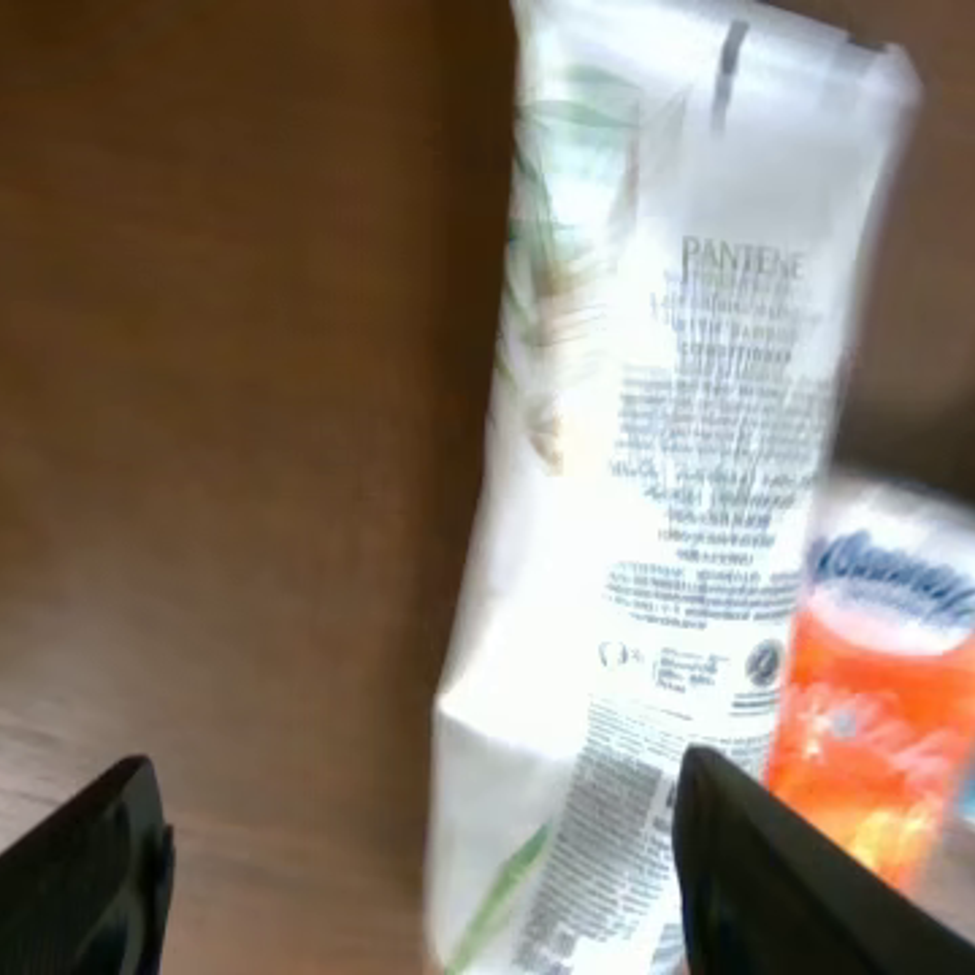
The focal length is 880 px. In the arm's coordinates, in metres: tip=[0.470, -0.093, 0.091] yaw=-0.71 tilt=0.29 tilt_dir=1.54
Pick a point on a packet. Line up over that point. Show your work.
Packet: at (713, 117)
Where the gripper would land: (483, 611)
Gap right in the image ~ 0.032 m
Gap up in the image ~ 0.081 m
Image right, in the arm's axes = (cos(yaw), sin(yaw)) = (cos(-0.71), sin(-0.71)) = (0.758, -0.652)
Image up, in the arm's axes = (-sin(yaw), cos(yaw)) = (0.652, 0.758)
Move = gap right * image right + gap up * image up = 0.032 * (0.758, -0.652) + 0.081 * (0.652, 0.758) = (0.077, 0.041) m
Target = tip + move = (0.470, -0.093) + (0.077, 0.041) = (0.547, -0.052) m
Length of the move = sqrt(0.077**2 + 0.041**2) = 0.087 m
Lined up to begin with (within 0.02 m)? 0.087 >= 0.02, so no
